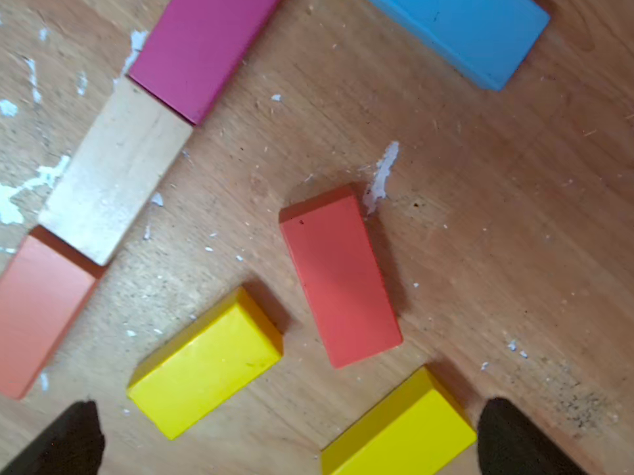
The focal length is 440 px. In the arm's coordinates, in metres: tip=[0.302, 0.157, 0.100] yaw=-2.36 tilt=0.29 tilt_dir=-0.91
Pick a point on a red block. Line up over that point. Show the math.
Red block: at (323, 228)
Going straight down, the gripper lands at: (286, 267)
Offset right in the image ≈ 0.013 m
Offset up in the image ≈ 0.021 m
Image right, in the arm's axes = (cos(yaw), sin(yaw)) = (cos(-2.36), sin(-2.36)) = (-0.710, -0.704)
Image up, in the arm's axes = (-sin(yaw), cos(yaw)) = (0.704, -0.710)
Move = offset right × image right + offset up × image up = 0.013 × (-0.710, -0.704) + 0.021 × (0.704, -0.710) = (0.006, -0.024) m
New position = tip + move = (0.302, 0.157) + (0.006, -0.024) = (0.308, 0.133) m
Length of the move = √(0.006² + (-0.024)²) = 0.025 m
Already lined up (within 0.02 m)? 0.025 ≥ 0.02, so no
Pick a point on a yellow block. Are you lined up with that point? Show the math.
Yellow block: at (406, 439)
Going straight down, the gripper lands at: (286, 267)
Offset right in the image ≈ 0.049 m
Offset up in the image ≈ -0.066 m
Image right, in the arm's axes = (cos(yaw), sin(yaw)) = (cos(-2.36), sin(-2.36)) = (-0.710, -0.704)
Image up, in the arm's axes = (-sin(yaw), cos(yaw)) = (0.704, -0.710)
Move = offset right × image right + offset up × image up = 0.049 × (-0.710, -0.704) + (-0.066) × (0.704, -0.710) = (-0.081, 0.012) m
New position = tip + move = (0.302, 0.157) + (-0.081, 0.012) = (0.221, 0.169) m
Length of the move = √((-0.081)² + 0.012²) = 0.082 m
Lined up (within 0.02 m)? 0.082 ≥ 0.02, so no
